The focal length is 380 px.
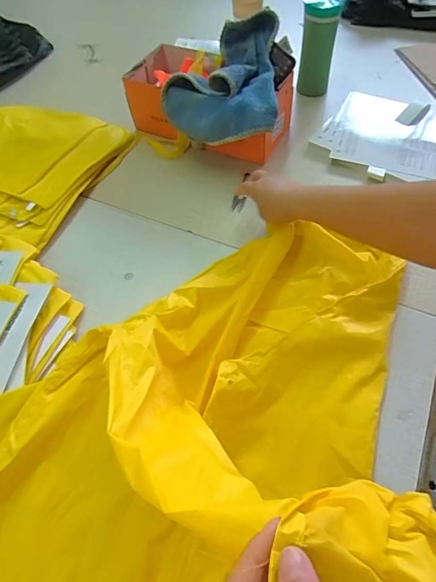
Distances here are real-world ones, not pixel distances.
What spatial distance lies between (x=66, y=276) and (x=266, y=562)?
1.711 ft

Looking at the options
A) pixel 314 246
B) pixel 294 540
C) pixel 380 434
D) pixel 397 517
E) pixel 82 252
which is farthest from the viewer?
pixel 82 252

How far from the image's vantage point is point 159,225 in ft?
2.172

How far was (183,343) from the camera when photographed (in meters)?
0.503

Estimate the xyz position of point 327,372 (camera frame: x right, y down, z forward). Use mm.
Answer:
(138, 100, 476)

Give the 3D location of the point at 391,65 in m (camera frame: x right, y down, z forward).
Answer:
(0.465, -0.600, 0.961)

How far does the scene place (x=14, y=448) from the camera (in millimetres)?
447

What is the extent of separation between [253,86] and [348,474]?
604 mm

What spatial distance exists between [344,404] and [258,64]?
599 mm

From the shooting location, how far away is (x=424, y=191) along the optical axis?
0.361m

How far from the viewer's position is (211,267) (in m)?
0.570

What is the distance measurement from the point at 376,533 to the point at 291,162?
646 millimetres

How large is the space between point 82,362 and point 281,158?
51.6 centimetres

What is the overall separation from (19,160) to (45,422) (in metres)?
0.519

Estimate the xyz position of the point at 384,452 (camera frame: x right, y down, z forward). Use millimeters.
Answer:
(198, 191, 454)

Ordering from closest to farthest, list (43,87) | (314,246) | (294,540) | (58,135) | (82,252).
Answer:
(294,540), (314,246), (82,252), (58,135), (43,87)

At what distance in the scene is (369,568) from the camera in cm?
20.1

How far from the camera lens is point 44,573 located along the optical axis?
412 millimetres

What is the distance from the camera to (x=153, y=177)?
0.717 m

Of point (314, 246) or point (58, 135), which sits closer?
point (314, 246)

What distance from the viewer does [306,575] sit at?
0.182 metres

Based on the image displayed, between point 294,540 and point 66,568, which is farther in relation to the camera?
point 66,568
